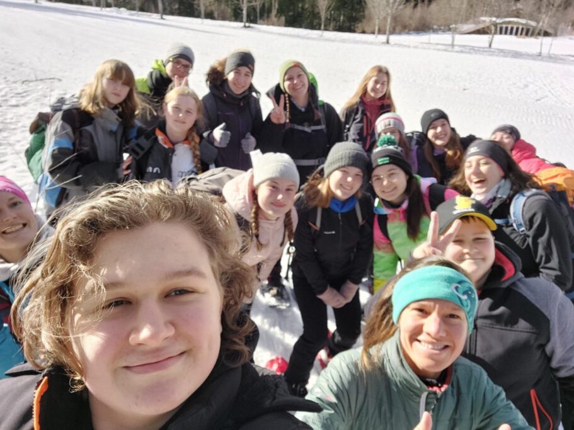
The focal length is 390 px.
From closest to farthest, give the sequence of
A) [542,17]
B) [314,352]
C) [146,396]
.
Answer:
[146,396], [314,352], [542,17]

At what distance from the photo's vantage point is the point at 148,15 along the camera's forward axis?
97.2 feet

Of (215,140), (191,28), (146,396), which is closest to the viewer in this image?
(146,396)

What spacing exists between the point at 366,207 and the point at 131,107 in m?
2.09

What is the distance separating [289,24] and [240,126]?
117 ft

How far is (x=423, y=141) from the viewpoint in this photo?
4046 millimetres

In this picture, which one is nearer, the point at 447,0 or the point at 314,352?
the point at 314,352

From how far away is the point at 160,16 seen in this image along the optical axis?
29290 mm

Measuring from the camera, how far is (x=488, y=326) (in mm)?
1802

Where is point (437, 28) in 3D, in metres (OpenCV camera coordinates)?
(13.39, -16.57, 34.30)

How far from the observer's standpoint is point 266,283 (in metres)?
4.08

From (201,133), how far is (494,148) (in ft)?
7.80

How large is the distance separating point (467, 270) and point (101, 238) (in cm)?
163

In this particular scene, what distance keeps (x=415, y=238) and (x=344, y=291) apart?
0.68m

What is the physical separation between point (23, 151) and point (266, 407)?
7850 millimetres

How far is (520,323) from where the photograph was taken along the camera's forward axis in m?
1.74

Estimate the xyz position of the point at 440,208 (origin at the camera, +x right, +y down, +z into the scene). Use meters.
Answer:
(0.88, -0.04, 2.22)

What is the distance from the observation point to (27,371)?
4.30ft

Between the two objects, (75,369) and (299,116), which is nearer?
(75,369)

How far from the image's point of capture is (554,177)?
8.83 ft

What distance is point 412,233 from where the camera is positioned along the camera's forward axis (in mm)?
2831

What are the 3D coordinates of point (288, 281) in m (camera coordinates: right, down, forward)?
(0.01, 0.71, 4.09)

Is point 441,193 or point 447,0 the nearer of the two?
point 441,193
